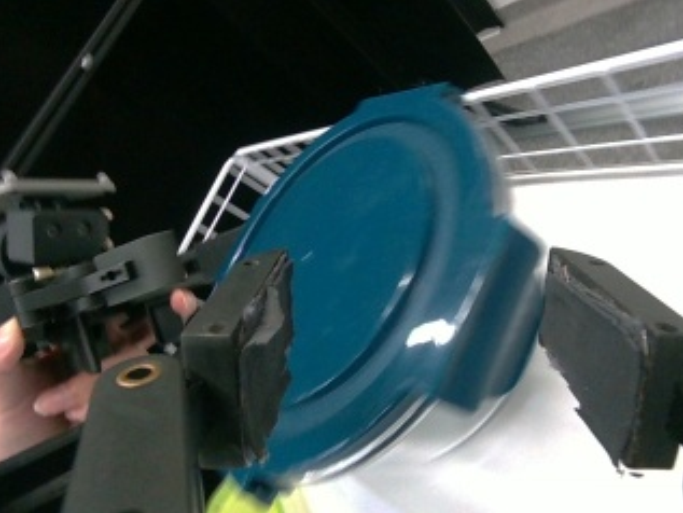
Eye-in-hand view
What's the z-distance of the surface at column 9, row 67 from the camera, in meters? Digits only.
0.985
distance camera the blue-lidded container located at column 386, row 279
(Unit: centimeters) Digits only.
14.0
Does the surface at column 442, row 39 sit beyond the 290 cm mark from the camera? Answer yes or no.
No.
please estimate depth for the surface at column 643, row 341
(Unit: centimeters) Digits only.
6.4
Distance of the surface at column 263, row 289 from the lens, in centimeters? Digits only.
8.7
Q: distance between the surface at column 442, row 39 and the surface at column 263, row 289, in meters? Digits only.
1.388
